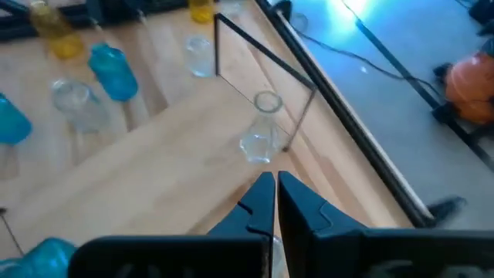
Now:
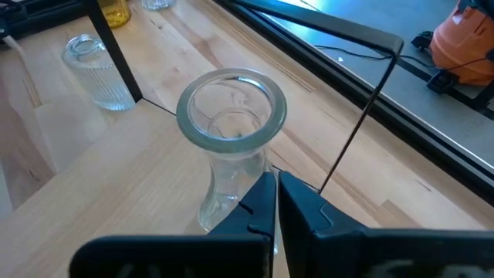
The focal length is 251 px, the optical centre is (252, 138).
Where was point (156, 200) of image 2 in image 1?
[220, 123]
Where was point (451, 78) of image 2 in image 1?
[452, 110]
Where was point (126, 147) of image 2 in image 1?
[209, 96]
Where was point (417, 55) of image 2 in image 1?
[433, 83]
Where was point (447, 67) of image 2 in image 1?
[453, 100]
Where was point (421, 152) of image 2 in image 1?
[354, 139]
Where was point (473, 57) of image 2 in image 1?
[478, 97]
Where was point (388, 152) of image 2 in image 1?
[337, 135]
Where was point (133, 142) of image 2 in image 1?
[212, 95]
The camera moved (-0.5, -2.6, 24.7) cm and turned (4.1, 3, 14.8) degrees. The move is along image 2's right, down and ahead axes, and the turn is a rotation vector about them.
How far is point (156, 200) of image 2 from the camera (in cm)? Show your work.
In image 1: (220, 123)
Lens distortion: small
Without the rotation = (220, 123) rotated by (-4.1, -3, -14.8) degrees = (206, 151)
Disparity in x = 206 - 156 = 50 px
Pixels from centre = 206 - 252 = -46 px
Depth = (focal length * move right - pixels from centre * move ahead) / disparity = (251 * (-0.5) - (-46) * 24.7) / 50 = (-125.5 - (-1136.2)) / 50 = 1010.7 / 50 = 20.2 cm
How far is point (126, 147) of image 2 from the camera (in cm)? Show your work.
In image 1: (209, 96)
Lens distortion: small
Without the rotation = (209, 96) rotated by (-4.1, -3, -14.8) degrees = (189, 128)
Disparity in x = 189 - 126 = 63 px
Pixels from centre = 189 - 252 = -63 px
Depth = (focal length * move right - pixels from centre * move ahead) / disparity = (251 * (-0.5) - (-63) * 24.7) / 63 = (-125.5 - (-1556.1)) / 63 = 1430.6 / 63 = 22.7 cm
